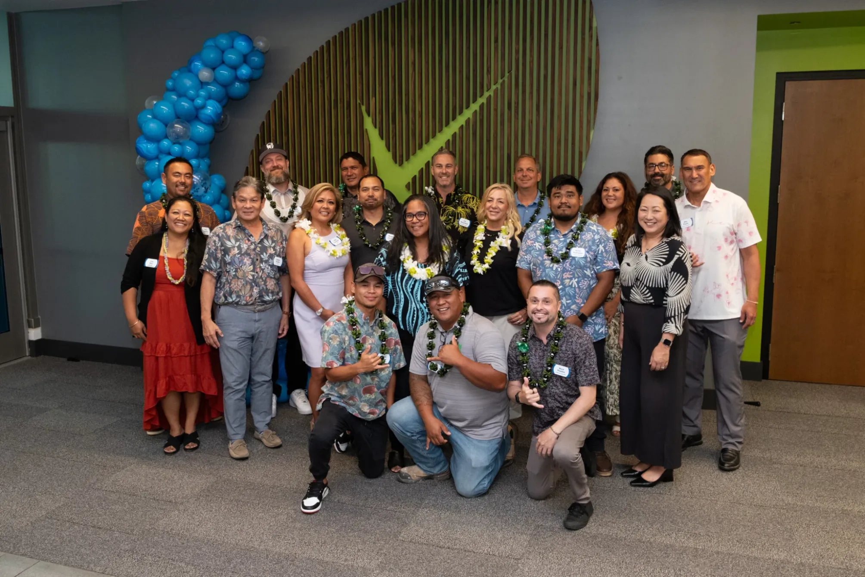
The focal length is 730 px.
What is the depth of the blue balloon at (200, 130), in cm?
527.3
